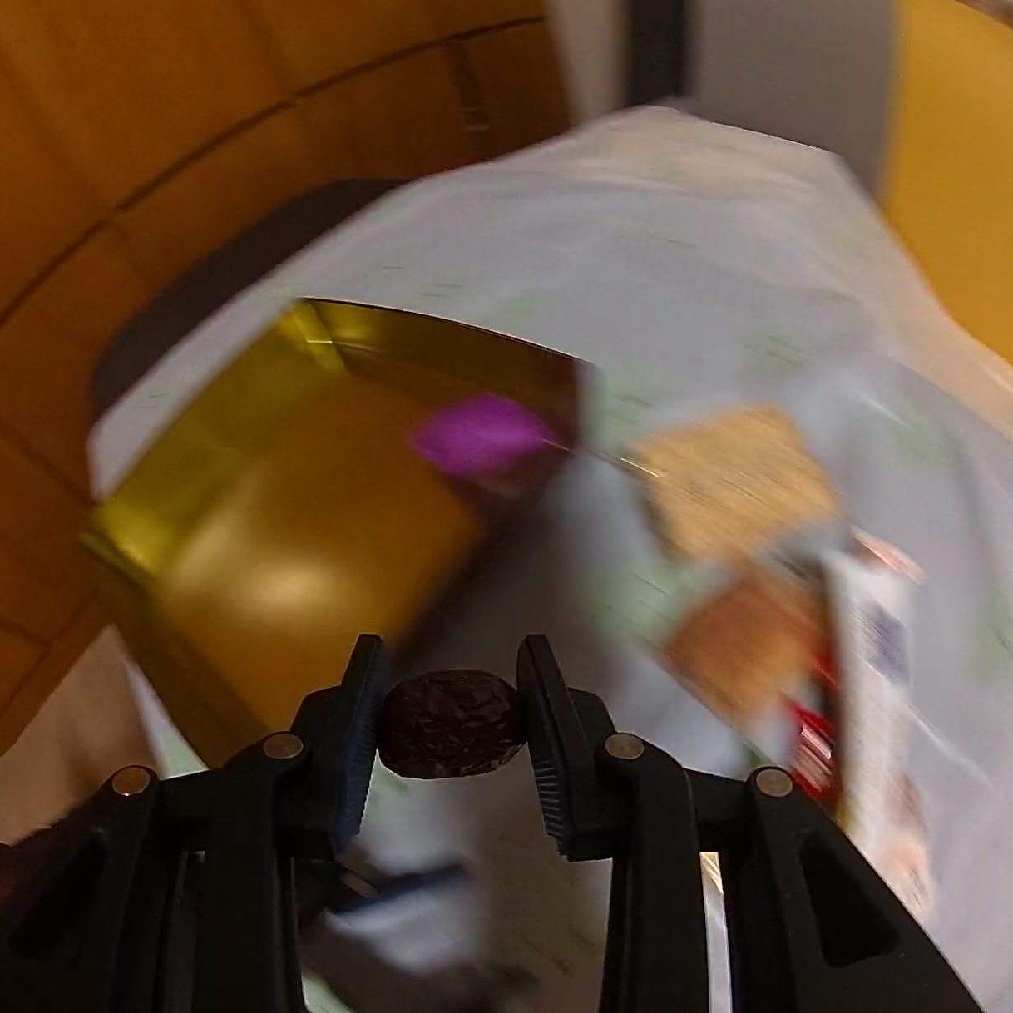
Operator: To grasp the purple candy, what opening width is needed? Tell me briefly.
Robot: Best guess: 6.3cm.
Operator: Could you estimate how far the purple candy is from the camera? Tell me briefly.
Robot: That's 27.6cm.
